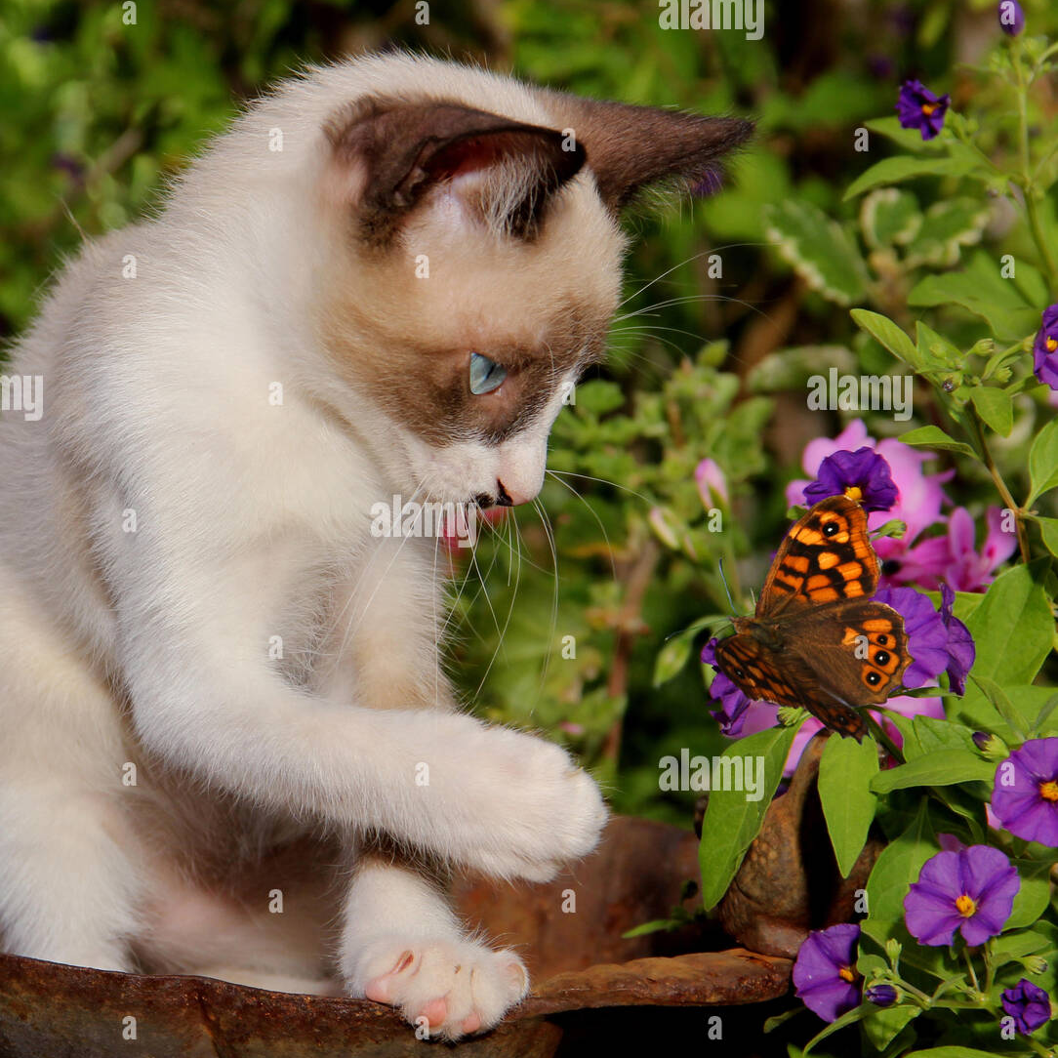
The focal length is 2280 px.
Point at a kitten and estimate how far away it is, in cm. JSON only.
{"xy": [248, 556], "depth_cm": 48.0}
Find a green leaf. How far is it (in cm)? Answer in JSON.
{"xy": [739, 813], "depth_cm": 43.5}
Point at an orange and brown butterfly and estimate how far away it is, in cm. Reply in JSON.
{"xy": [821, 625], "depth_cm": 42.2}
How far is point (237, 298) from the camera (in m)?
0.49
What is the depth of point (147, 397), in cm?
47.7
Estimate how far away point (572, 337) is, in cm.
48.9
